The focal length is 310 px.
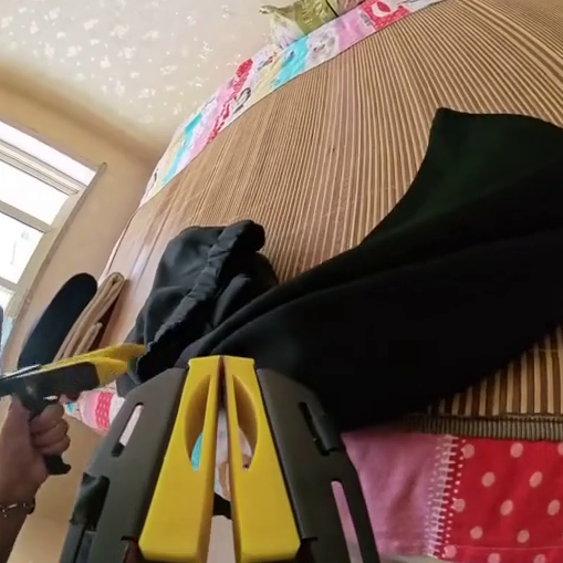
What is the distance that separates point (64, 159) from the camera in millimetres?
1870

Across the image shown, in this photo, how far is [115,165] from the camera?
209.5 centimetres

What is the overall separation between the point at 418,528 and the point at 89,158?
2.570 m

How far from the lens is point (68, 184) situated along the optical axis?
1.966 metres

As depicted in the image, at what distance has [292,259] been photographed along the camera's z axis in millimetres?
425

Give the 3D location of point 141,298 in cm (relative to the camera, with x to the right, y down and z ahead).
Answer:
(-38.5, 3.4, 80.6)

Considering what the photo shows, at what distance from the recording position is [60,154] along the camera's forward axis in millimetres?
1827

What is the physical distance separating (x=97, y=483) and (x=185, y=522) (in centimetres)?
2.5

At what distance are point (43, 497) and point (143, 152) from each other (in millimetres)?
2526

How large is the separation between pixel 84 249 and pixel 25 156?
0.954 metres

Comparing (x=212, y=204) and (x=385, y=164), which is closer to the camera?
(x=385, y=164)

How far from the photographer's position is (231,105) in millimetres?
1263

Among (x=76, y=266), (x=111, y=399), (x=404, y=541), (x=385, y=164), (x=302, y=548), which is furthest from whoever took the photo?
(x=76, y=266)

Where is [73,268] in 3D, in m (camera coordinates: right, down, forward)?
(-1.302, -0.151, 1.714)

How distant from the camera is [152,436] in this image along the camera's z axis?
0.071 metres

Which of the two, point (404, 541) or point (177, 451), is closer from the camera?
point (177, 451)

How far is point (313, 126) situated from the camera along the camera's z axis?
0.635 m

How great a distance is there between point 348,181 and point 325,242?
11.0 cm

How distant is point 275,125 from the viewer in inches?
29.42

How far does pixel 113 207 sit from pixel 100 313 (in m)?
1.379

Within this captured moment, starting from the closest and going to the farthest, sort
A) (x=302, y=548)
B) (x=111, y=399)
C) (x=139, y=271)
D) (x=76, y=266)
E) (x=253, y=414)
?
1. (x=302, y=548)
2. (x=253, y=414)
3. (x=111, y=399)
4. (x=139, y=271)
5. (x=76, y=266)

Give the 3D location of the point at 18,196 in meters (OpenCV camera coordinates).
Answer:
(-1.814, -0.758, 1.727)

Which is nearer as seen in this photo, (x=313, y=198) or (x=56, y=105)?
(x=313, y=198)
